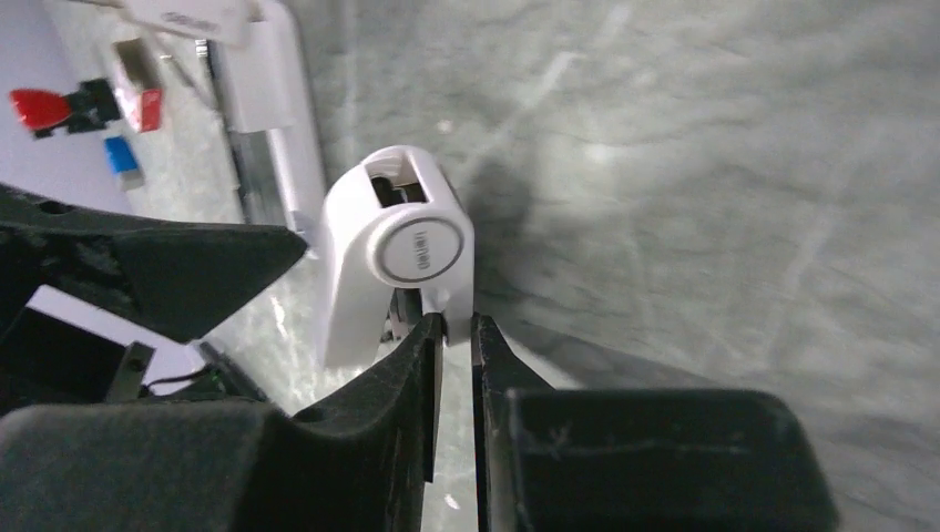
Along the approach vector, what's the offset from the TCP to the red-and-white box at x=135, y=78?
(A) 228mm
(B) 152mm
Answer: (A) 228mm
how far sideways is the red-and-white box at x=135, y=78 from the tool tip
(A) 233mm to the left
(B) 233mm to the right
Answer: (A) 233mm to the left
